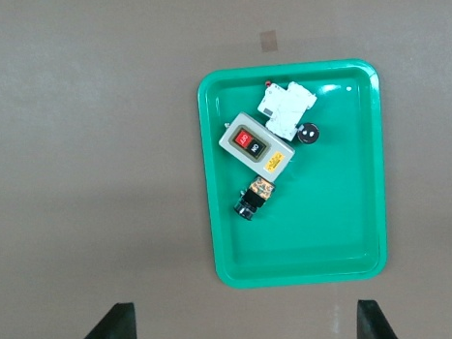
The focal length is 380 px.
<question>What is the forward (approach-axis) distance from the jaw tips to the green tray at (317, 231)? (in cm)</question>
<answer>42.7 cm</answer>
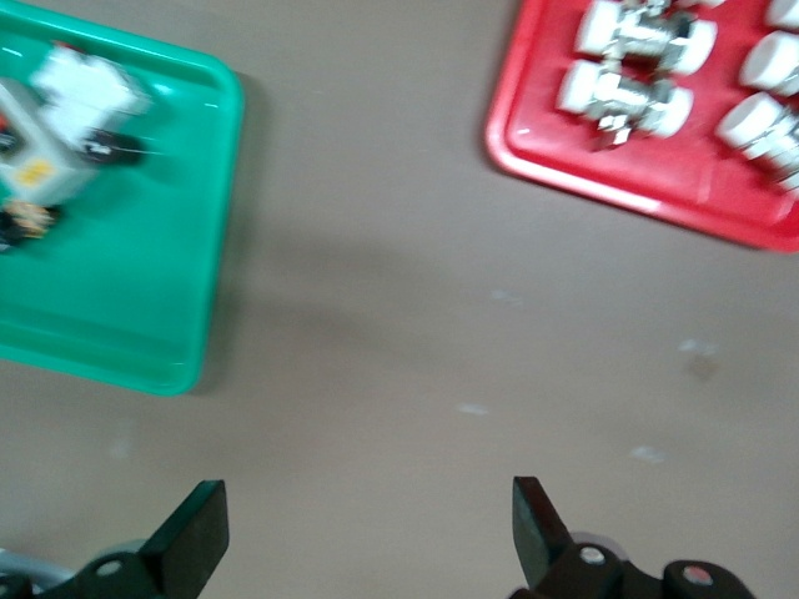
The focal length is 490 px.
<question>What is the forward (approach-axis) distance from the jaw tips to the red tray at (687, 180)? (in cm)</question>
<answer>31.2 cm</answer>
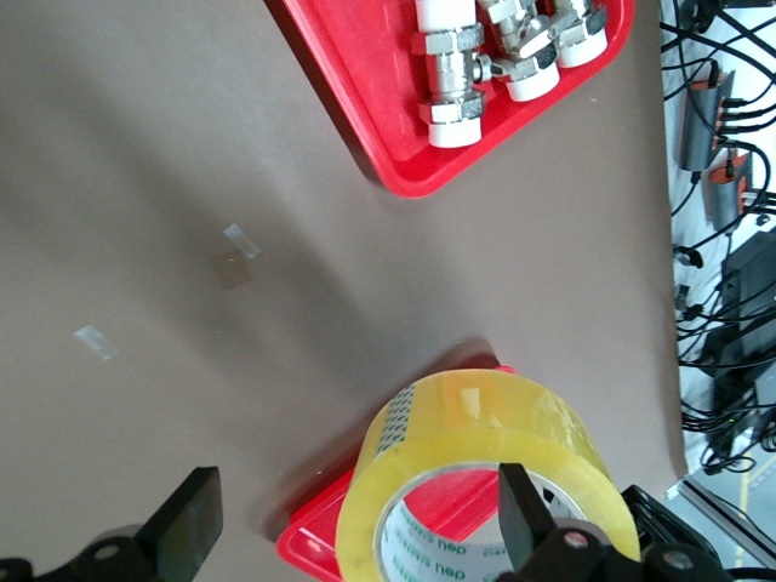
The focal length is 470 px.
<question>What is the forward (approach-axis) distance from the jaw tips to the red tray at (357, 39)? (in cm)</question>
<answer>19.1 cm</answer>
